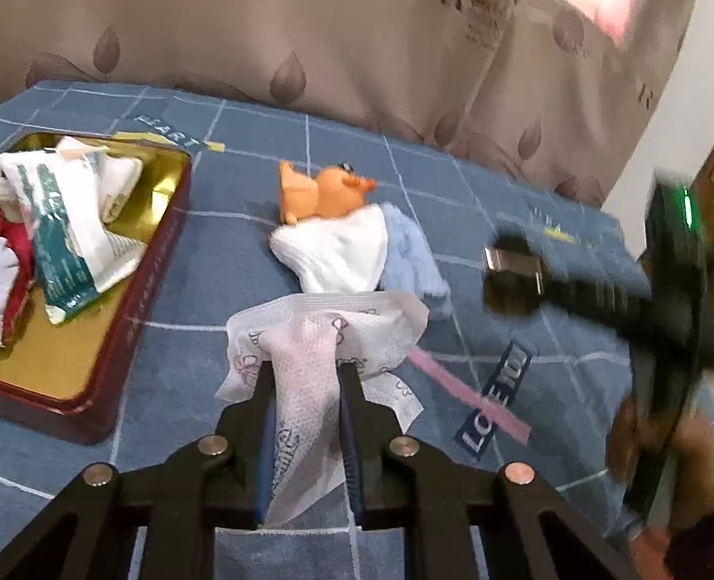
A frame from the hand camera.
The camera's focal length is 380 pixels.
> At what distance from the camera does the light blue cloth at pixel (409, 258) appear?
About 309 mm from the camera.
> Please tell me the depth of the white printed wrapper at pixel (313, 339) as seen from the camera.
Looks like 116 mm.
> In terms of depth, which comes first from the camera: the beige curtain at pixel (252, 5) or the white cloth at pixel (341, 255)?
That's the white cloth.
